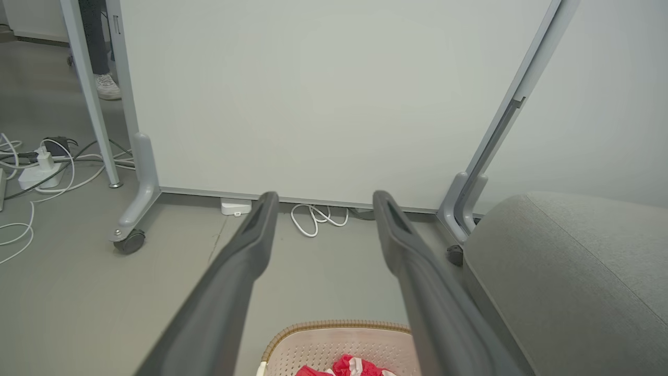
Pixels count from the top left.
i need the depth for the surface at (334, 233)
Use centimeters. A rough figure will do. about 83 centimeters
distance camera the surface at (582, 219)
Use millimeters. about 473 millimeters
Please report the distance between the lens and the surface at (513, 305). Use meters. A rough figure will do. about 0.50 meters
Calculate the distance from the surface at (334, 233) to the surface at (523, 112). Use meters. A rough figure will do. about 0.68 meters
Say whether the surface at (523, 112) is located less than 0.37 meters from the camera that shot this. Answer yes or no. no
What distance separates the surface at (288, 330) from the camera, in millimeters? about 390 millimeters
